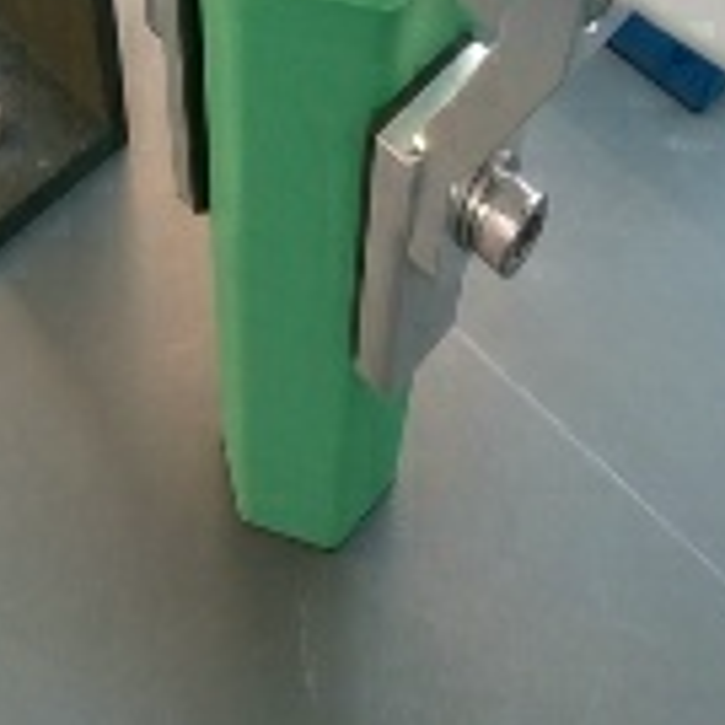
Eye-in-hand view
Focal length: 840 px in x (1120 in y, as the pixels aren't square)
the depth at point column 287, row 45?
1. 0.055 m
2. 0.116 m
2
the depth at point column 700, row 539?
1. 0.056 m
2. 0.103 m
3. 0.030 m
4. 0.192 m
4
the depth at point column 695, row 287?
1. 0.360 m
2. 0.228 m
2
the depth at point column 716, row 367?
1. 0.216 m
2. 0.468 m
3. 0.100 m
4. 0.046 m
1
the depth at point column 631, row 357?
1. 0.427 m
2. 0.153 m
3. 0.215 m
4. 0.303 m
3
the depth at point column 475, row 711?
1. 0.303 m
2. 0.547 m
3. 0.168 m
3
